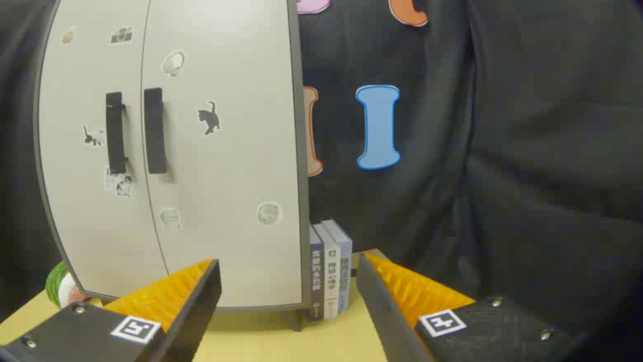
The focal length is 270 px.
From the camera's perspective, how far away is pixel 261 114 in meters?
0.39

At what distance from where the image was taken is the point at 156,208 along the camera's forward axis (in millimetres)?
388

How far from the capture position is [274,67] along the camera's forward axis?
1.243 feet

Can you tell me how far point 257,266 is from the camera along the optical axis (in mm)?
465

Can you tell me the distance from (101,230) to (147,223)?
11.6 cm

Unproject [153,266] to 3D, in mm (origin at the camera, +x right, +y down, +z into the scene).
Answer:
(-315, 203, 417)

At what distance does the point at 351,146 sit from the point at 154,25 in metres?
0.68

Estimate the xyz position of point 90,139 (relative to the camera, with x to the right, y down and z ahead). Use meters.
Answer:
(-0.401, -0.069, 0.327)

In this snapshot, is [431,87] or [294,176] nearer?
[294,176]

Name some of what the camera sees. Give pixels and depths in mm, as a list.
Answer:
- cabinet (217, 178): 402 mm

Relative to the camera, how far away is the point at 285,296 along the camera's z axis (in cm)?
50.4

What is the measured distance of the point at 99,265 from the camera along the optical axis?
0.39 metres

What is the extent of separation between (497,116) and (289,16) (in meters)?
0.83

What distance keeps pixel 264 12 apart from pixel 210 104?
0.20 metres

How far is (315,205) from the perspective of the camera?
2.930ft

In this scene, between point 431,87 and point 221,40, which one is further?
point 431,87

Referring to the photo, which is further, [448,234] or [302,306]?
[448,234]

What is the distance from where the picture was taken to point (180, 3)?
310 mm
